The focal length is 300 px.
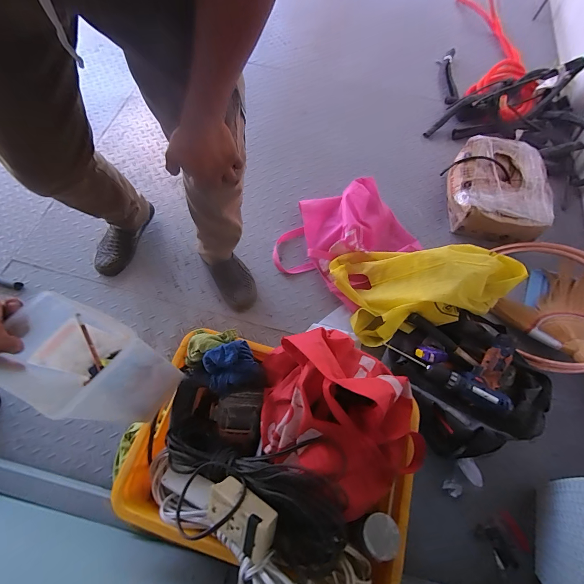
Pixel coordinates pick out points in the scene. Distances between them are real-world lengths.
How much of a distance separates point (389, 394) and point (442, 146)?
1.107 meters

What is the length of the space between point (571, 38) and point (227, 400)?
182.5 cm

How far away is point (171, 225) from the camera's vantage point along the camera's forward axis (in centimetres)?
101.3

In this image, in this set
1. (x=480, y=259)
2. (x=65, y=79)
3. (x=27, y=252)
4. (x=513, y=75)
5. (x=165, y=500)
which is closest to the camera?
(x=65, y=79)

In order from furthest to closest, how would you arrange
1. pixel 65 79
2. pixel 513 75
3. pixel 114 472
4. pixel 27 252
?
pixel 513 75 → pixel 27 252 → pixel 114 472 → pixel 65 79

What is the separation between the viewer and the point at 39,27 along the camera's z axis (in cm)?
41.9

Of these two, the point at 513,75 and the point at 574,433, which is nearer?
the point at 574,433

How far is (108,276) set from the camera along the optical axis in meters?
0.917

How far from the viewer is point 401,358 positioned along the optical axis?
0.753 meters

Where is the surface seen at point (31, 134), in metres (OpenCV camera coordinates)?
(-0.424, -0.258, 0.488)

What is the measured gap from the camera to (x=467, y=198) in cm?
93.9

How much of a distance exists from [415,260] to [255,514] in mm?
697

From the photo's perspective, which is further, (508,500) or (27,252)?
(27,252)

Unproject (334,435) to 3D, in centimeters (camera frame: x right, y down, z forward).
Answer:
(6.8, 23.1, 48.0)

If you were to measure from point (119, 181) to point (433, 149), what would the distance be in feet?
3.641

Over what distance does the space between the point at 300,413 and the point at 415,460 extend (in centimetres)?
21.6

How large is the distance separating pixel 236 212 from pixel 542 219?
896mm

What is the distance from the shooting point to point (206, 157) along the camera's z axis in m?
0.482

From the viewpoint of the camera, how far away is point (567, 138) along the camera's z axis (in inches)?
41.62

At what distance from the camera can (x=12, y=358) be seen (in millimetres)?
392

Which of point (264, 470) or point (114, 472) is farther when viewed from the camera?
point (114, 472)

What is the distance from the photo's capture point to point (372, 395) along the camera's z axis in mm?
455

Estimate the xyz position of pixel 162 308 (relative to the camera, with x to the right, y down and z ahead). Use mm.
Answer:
(-386, 50, 894)
